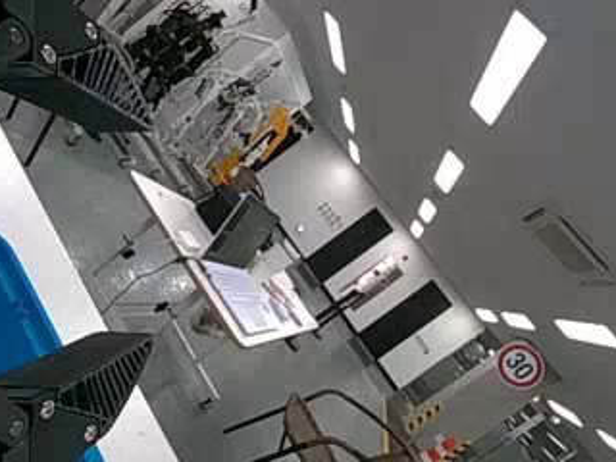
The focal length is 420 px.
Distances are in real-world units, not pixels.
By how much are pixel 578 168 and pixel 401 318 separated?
20.425 feet

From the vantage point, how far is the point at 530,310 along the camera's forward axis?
5942 mm

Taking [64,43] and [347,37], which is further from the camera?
[347,37]

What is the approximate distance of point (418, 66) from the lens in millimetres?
4073

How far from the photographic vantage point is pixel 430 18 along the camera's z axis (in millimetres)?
3385

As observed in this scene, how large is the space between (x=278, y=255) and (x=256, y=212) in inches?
13.98

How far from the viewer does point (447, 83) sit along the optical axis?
382.0 centimetres

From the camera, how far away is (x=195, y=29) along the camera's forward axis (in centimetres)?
296.9

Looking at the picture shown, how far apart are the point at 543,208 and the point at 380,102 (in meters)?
2.633

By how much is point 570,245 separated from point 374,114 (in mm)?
3294

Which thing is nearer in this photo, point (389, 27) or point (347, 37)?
point (389, 27)

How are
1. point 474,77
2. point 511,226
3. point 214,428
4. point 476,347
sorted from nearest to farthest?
point 214,428 < point 474,77 < point 511,226 < point 476,347

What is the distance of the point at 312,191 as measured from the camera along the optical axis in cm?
868.0

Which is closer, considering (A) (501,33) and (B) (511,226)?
(A) (501,33)

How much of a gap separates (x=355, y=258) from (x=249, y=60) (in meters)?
4.442

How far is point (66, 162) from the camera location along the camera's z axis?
2.551m

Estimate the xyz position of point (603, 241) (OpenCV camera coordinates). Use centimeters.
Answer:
(233.3, 8.4, 332.8)

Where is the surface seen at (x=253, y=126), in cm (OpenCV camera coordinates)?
(-70.1, -133.8, 530.6)

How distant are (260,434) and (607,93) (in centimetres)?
278.8

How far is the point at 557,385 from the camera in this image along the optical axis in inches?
281.00

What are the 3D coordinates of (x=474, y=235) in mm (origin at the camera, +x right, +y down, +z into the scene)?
(2324, 67, 5886)

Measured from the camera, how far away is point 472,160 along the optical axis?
4.420 m

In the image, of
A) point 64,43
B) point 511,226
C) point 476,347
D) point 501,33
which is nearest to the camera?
point 64,43
